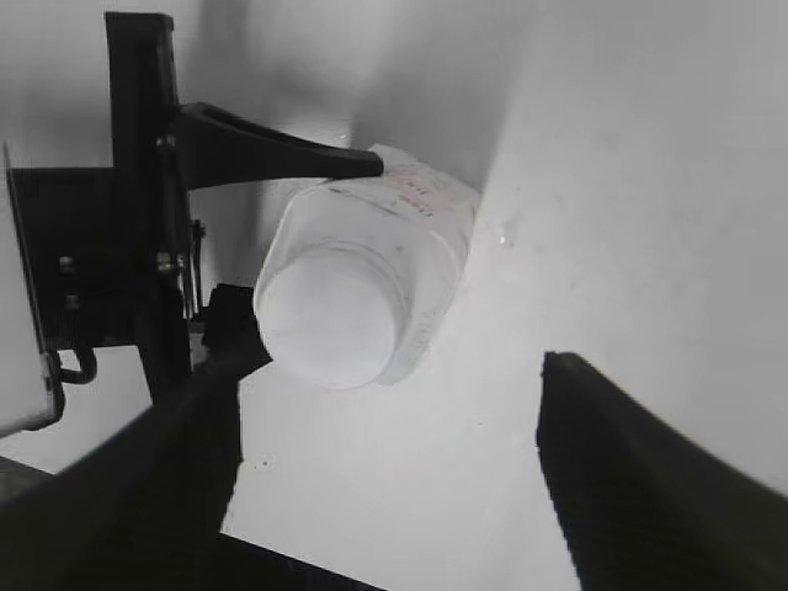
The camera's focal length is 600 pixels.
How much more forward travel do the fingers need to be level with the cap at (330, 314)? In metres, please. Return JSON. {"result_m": 0.043}
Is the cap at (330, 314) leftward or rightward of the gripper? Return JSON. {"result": "left"}
